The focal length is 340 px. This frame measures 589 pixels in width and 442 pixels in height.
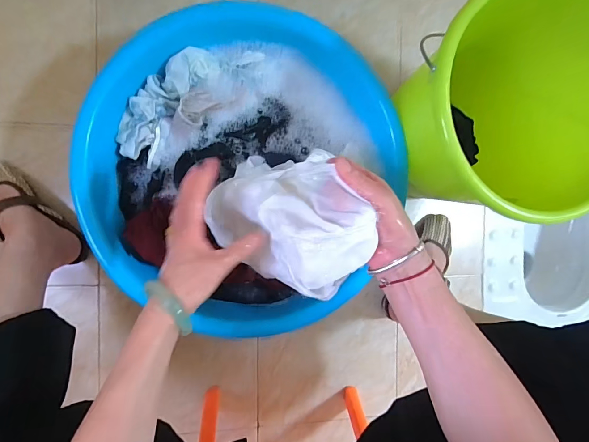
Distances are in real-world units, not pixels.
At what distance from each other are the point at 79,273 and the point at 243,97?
1.471 ft

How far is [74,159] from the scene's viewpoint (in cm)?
47.8

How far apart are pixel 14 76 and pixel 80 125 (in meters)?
0.287

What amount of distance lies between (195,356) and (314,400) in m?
0.265

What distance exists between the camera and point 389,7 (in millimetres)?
708

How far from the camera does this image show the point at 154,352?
313 millimetres

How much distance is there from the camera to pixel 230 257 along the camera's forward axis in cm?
35.5

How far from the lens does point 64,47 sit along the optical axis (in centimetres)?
63.7

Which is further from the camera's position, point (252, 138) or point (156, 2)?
point (156, 2)

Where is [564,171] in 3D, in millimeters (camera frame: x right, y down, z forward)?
(417, -76, 534)

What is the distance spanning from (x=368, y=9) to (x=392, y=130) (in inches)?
12.22

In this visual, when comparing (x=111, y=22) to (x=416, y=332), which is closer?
(x=416, y=332)

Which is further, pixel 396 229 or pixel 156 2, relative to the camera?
pixel 156 2

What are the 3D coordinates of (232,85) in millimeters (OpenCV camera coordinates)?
(-101, -221, 558)

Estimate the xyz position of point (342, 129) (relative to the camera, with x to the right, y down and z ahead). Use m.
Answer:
(0.082, -0.158, 0.591)

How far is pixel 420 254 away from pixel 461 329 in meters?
0.077

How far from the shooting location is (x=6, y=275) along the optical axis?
0.465 meters

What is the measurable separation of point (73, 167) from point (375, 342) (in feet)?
2.084

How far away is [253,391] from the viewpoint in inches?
27.37

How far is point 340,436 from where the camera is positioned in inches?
28.44

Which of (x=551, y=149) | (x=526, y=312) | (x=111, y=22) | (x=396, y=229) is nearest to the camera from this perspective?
(x=396, y=229)

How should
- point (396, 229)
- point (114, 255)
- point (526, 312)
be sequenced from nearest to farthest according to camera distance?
point (396, 229) < point (114, 255) < point (526, 312)

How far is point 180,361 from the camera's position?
680mm
